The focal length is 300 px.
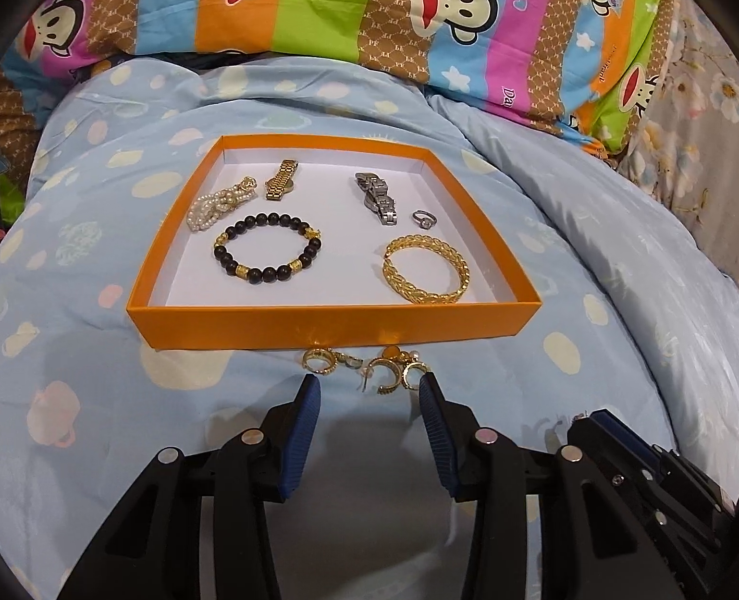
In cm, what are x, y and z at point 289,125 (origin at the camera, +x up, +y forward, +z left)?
(22.4, 32.1, 10.2)

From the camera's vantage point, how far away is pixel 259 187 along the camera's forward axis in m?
0.22

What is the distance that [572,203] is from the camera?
10.82 inches

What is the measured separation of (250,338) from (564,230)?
319mm

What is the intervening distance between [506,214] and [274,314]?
257 mm

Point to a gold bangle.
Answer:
[427,270]

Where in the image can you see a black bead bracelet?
[267,248]

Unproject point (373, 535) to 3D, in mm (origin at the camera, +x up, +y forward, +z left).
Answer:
(-91, 87, -2)

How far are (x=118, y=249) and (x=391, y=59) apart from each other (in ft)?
1.71

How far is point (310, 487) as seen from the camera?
0.317ft

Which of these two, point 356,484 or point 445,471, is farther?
point 356,484

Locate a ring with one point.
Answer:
[424, 219]

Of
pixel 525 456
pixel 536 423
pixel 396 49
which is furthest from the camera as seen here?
pixel 396 49

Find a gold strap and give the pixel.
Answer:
(281,179)

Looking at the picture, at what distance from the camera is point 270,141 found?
234mm

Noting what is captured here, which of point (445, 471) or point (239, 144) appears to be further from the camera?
point (239, 144)

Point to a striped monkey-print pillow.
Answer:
(367, 34)

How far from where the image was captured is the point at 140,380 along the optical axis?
0.346ft

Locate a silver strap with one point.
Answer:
(377, 197)

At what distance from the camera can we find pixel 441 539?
89 millimetres

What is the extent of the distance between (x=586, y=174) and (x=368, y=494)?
634 mm

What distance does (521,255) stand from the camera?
22.8 cm

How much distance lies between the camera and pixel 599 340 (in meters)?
0.18
